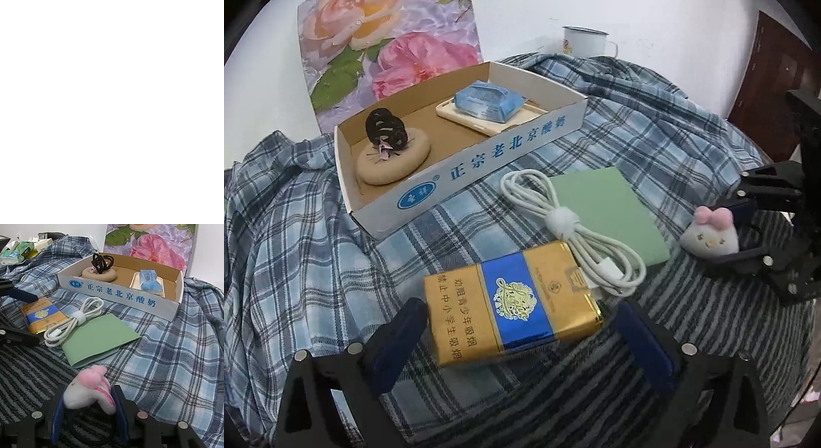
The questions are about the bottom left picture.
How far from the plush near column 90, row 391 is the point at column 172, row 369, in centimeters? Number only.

11.1

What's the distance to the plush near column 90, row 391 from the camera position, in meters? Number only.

0.093

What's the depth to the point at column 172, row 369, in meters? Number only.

0.157

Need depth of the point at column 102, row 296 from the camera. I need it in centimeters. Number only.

25.6

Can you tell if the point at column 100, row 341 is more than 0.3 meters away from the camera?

no

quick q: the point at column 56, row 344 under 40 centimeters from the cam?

yes

